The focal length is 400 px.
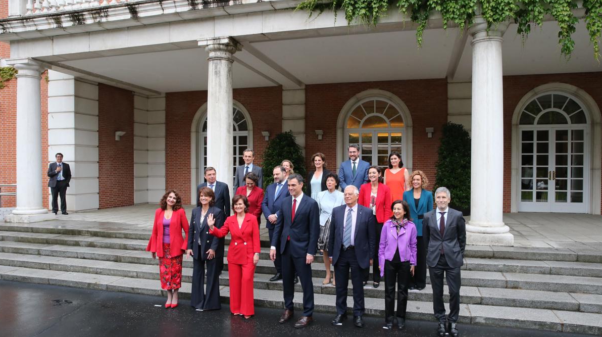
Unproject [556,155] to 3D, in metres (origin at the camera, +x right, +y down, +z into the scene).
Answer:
(6.90, -0.34, 10.78)

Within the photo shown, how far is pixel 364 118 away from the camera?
38.8ft

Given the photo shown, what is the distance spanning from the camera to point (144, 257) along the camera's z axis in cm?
668

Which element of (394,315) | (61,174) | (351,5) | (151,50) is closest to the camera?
(394,315)

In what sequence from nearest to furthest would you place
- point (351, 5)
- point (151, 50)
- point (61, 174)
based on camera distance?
point (351, 5) < point (151, 50) < point (61, 174)

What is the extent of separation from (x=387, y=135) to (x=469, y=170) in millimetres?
2717

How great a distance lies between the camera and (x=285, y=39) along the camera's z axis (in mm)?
7664

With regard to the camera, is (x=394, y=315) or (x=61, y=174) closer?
(x=394, y=315)

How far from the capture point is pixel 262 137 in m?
12.5

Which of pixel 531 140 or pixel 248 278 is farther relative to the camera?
pixel 531 140

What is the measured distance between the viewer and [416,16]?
6528mm

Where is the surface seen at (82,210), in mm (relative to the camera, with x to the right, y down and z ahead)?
(-6138, 1189, 11188)

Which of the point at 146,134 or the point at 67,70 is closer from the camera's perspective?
the point at 67,70

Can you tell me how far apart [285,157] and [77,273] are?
5.95 metres

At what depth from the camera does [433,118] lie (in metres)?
11.2

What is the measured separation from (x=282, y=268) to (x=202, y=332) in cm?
114

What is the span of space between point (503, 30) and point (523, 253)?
137 inches

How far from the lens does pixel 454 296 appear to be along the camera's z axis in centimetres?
426

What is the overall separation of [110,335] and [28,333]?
0.92 meters

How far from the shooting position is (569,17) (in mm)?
6010

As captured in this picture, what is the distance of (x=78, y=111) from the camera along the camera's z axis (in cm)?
1107

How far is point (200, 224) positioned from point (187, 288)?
1.27 metres

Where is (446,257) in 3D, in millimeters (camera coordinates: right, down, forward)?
(1537, 943, 4211)
